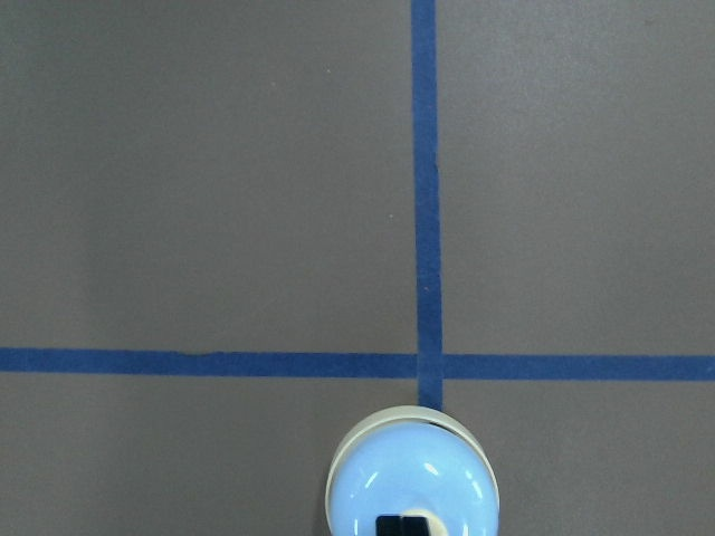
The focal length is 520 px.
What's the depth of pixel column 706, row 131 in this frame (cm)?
20.7 cm
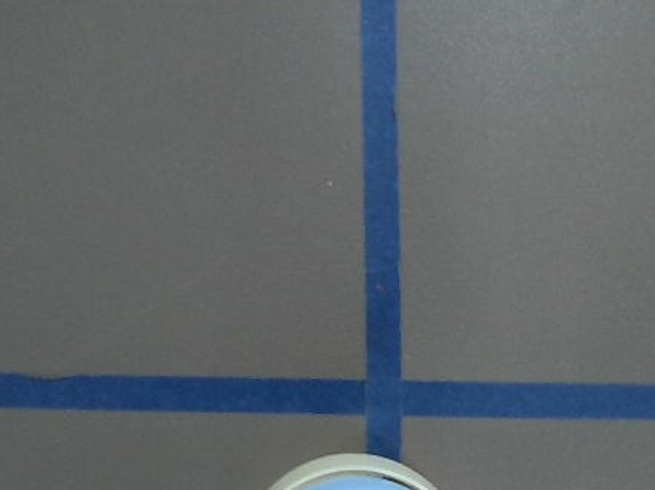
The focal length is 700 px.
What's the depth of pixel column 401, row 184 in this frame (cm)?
20.4 cm
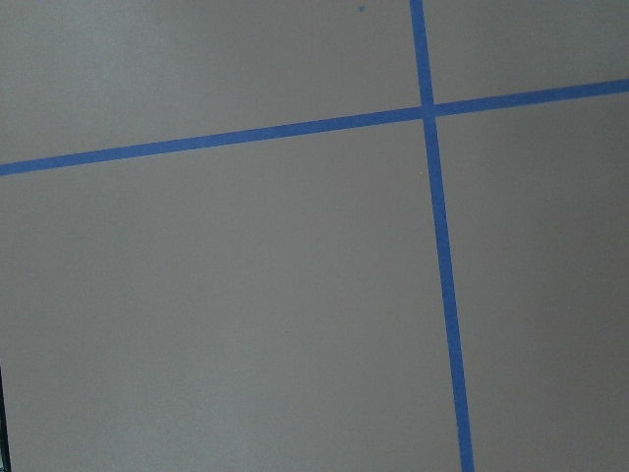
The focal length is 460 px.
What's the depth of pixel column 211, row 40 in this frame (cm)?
38.8 cm
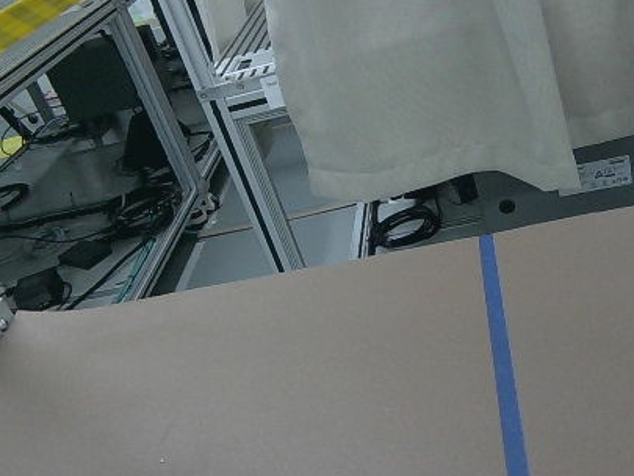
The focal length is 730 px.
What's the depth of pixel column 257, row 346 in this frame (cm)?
48.6 cm
